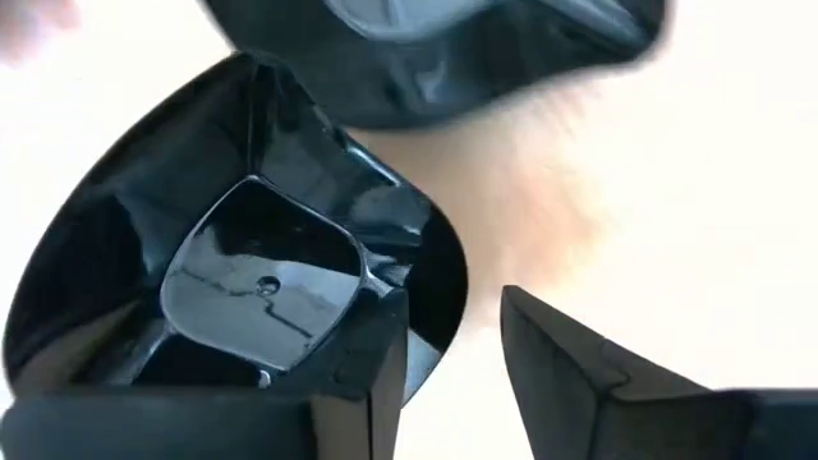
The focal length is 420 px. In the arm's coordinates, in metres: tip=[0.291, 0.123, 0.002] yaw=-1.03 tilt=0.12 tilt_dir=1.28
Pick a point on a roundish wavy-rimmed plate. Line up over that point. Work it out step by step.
Roundish wavy-rimmed plate: pixel (243, 256)
Where the gripper would land: (450, 296)
Error right in the picture ~ -0.055 m
Error up in the picture ~ 0.012 m
Picture right, in the arm's axes = (cos(yaw), sin(yaw)) = (cos(-1.03), sin(-1.03)) = (0.515, -0.857)
Picture up, in the arm's axes = (-sin(yaw), cos(yaw)) = (0.857, 0.515)
Move = error right * picture right + error up * picture up = -0.055 * (0.515, -0.857) + 0.012 * (0.857, 0.515) = (-0.018, 0.053) m
Goal = tip + move = (0.291, 0.123) + (-0.018, 0.053) = (0.273, 0.176) m
Distance to move = sqrt((-0.018)**2 + 0.053**2) = 0.056 m
Lined up before the move (within 0.02 m)? 0.056 >= 0.02, so no
